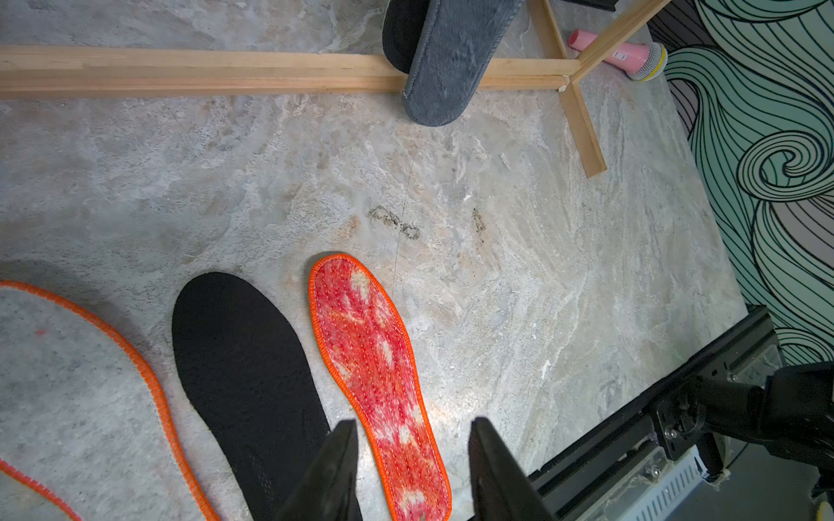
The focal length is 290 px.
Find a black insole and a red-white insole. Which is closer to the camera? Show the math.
Black insole: at (243, 360), depth ≈ 22.3 cm
Red-white insole: at (374, 360), depth ≈ 25.8 cm
Compare the depths: 22.3 < 25.8
Closer to the camera: black insole
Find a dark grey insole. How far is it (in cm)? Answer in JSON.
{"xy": [451, 59], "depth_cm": 24.0}
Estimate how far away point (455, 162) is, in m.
0.336
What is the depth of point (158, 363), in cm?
20.6
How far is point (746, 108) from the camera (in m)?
0.526
